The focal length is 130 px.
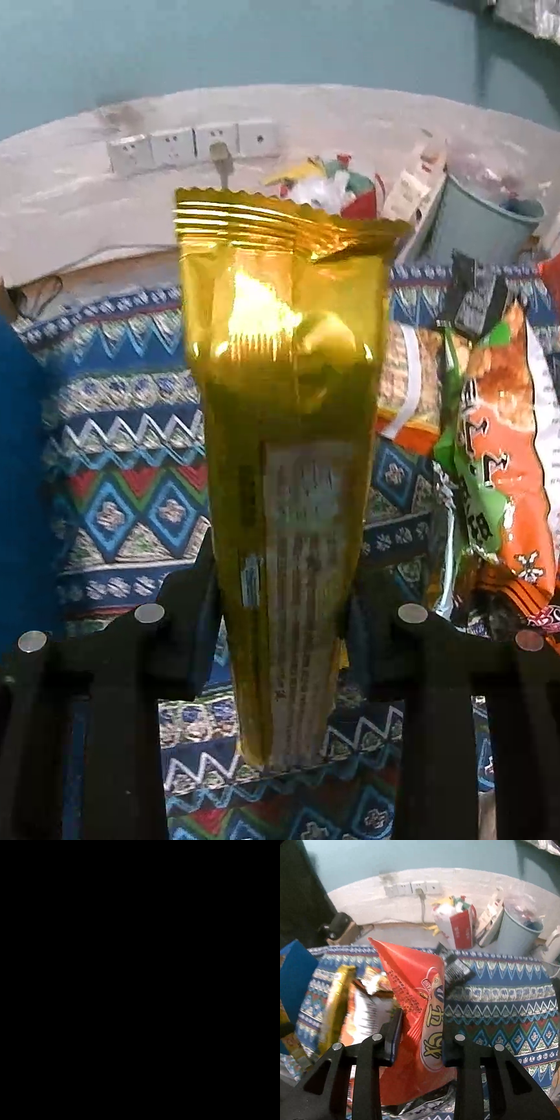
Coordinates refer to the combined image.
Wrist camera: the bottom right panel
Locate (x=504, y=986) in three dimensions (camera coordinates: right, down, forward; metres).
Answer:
(0.162, 0.013, 0.218)

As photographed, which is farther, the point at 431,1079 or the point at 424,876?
the point at 424,876

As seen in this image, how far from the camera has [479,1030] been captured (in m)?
0.201

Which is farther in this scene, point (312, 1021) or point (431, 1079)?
point (312, 1021)

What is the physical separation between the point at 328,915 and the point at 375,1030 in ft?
3.559

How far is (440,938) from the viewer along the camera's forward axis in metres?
0.804

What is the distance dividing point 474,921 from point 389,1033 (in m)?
0.689

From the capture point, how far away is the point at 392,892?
67.4 cm

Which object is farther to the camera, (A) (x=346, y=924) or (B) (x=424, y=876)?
(A) (x=346, y=924)

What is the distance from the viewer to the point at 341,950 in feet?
1.016

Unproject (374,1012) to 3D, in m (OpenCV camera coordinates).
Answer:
(-0.052, 0.037, 0.142)

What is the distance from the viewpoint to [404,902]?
0.735 metres

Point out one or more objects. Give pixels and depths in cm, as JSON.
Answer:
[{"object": "orange-red snack bag", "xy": [417, 995], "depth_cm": 11.2}]

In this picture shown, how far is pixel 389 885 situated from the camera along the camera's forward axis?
2.078 feet

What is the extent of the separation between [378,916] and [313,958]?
2.279 feet

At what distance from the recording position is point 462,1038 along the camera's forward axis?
7.6 centimetres

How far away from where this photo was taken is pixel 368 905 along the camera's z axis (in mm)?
784

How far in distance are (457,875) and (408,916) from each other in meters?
0.434
